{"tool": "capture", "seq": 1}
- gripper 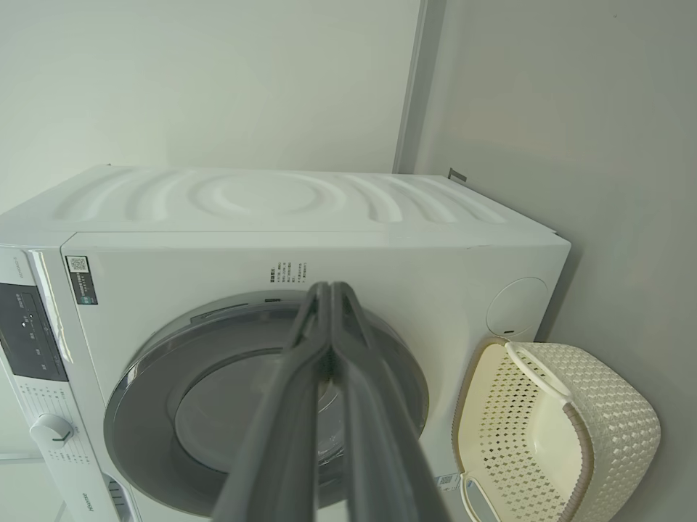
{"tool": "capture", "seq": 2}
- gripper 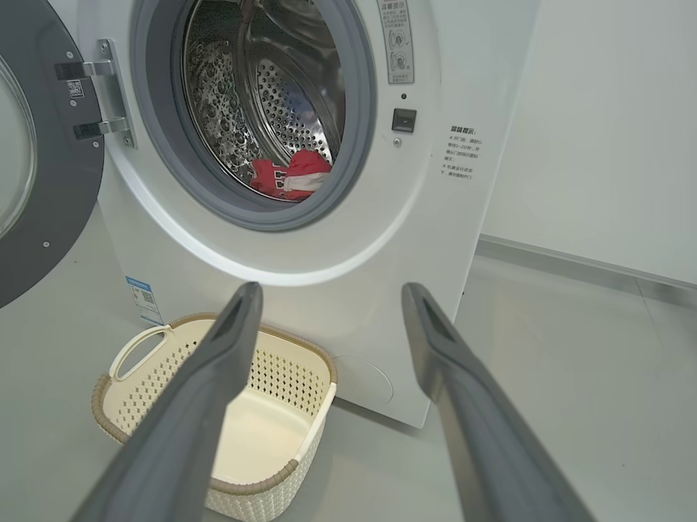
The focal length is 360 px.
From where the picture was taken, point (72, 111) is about three hundred eighty-five millimetres away.
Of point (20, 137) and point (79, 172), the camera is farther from point (79, 172).
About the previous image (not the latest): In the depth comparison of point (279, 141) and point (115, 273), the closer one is point (115, 273).
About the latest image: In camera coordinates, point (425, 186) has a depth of three hundred forty-five millimetres.
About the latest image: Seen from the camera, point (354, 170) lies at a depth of three hundred seventy-seven millimetres.
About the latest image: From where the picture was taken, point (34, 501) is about four hundred ten millimetres away.
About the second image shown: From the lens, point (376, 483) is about four hundred eighty-five millimetres away.
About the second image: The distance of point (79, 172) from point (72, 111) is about seventy-two millimetres.
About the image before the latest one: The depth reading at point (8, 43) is six hundred ninety-eight millimetres.
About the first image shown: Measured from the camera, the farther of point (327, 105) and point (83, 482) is point (327, 105).
